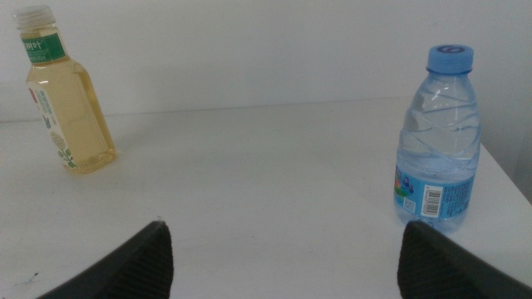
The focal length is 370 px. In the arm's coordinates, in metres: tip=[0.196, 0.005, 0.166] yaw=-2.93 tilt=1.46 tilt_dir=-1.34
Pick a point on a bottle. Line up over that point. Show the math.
Bottle: at (60, 85)
Spot straight below the gripper: below the image
Offset right in the image ≈ -0.252 m
Offset up in the image ≈ 0.332 m
Image right, in the arm's axes = (cos(yaw), sin(yaw)) = (cos(-2.93), sin(-2.93)) = (-0.978, -0.210)
Image up, in the arm's axes = (-sin(yaw), cos(yaw)) = (0.210, -0.978)
Move = offset right * image right + offset up * image up = -0.252 * (-0.978, -0.210) + 0.332 * (0.210, -0.978) = (0.316, -0.272) m
Target = tip + move = (0.196, 0.005) + (0.316, -0.272) = (0.512, -0.267) m
Length of the move = sqrt(0.316^2 + (-0.272)^2) = 0.417 m
Lined up before the move (within 0.02 m)? 0.417 >= 0.02, so no
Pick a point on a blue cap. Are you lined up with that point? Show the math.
Blue cap: at (450, 56)
Spot straight below the gripper: below the image
Offset right in the image ≈ 0.127 m
Offset up in the image ≈ 0.182 m
Image right, in the arm's axes = (cos(yaw), sin(yaw)) = (cos(-2.93), sin(-2.93)) = (-0.978, -0.210)
Image up, in the arm's axes = (-sin(yaw), cos(yaw)) = (0.210, -0.978)
Move = offset right * image right + offset up * image up = 0.127 * (-0.978, -0.210) + 0.182 * (0.210, -0.978) = (-0.086, -0.205) m
Target = tip + move = (0.196, 0.005) + (-0.086, -0.205) = (0.110, -0.200) m
Length of the move = sqrt((-0.086)^2 + (-0.205)^2) = 0.222 m
Lined up (within 0.02 m)? 0.222 >= 0.02, so no
